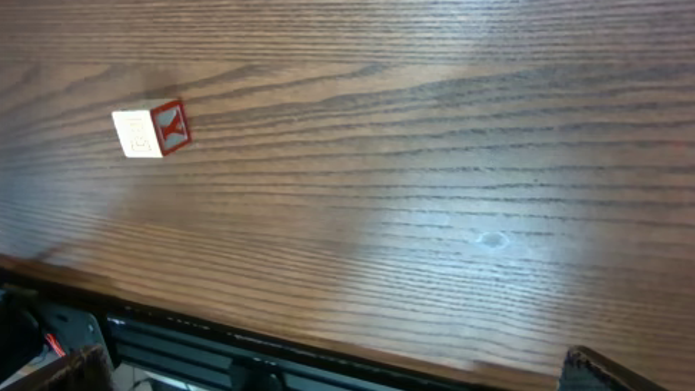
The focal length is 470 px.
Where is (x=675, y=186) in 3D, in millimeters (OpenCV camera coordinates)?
(150, -4, 215)

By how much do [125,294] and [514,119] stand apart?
35.1 centimetres

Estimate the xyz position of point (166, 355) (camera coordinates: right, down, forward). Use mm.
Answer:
(-155, 137, 389)

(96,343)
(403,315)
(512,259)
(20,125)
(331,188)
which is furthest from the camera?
(96,343)

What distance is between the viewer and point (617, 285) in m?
0.244

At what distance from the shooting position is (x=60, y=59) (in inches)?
12.36

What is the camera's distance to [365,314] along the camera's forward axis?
1.024 feet

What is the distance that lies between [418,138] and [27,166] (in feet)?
1.086

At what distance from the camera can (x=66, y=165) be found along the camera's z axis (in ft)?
1.177

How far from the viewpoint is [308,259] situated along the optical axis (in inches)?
12.21

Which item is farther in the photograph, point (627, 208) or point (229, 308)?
point (229, 308)

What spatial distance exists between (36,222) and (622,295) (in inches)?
17.92

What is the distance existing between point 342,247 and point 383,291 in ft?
0.129

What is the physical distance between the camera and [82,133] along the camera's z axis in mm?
338

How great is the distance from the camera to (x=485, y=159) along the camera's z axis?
240 millimetres

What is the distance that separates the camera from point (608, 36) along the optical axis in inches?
7.86

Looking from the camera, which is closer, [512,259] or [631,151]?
[631,151]

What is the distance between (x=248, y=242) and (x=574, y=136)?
21.3cm

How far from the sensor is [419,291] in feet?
0.948

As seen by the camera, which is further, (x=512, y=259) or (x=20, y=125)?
(x=20, y=125)

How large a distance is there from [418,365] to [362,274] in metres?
0.077

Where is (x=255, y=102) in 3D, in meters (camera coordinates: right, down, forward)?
(-0.055, -0.055, 0.274)

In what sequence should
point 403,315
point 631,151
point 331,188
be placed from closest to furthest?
point 631,151 < point 331,188 < point 403,315
